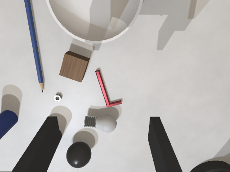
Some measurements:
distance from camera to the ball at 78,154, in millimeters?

246 millimeters

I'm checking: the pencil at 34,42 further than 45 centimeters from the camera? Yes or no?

no

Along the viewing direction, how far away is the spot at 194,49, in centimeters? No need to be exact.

22 centimeters

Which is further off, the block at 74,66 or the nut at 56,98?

the nut

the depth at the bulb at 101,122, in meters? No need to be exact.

0.24 meters

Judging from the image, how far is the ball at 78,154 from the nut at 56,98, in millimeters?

92 millimeters

